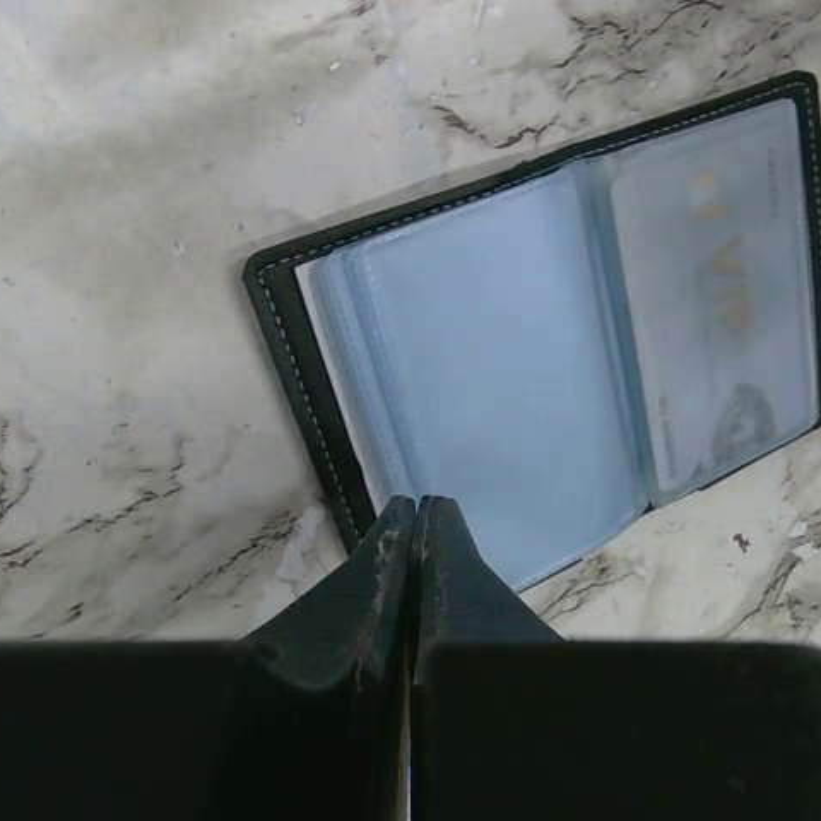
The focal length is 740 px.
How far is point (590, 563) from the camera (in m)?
0.214
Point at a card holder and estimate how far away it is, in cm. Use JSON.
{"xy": [551, 337], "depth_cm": 17.5}
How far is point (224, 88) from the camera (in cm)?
14.0
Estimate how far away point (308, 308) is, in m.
0.151
